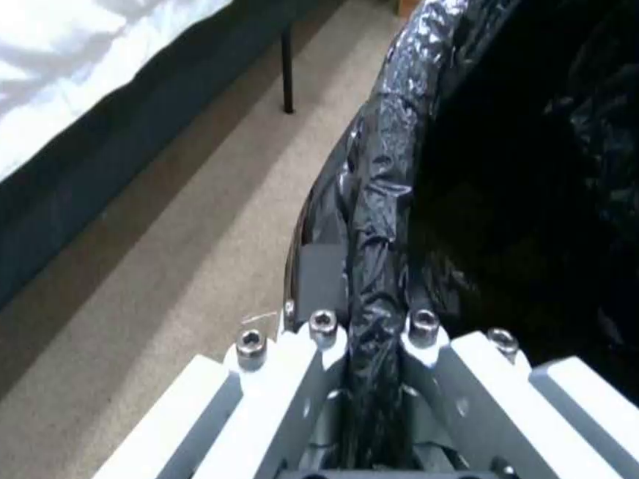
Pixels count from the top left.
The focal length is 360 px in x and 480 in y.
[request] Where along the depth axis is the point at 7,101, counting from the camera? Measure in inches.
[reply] 11.3 inches.
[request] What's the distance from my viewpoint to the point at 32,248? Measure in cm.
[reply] The camera is 38.0 centimeters from the point at 32,248.
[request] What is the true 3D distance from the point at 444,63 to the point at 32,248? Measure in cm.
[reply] About 43.8 centimeters apart.
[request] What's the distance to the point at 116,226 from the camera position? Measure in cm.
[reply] I'd estimate 69.1 centimeters.
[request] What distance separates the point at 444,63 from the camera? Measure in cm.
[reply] The depth is 13.0 centimeters.
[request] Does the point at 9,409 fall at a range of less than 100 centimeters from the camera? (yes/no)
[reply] yes
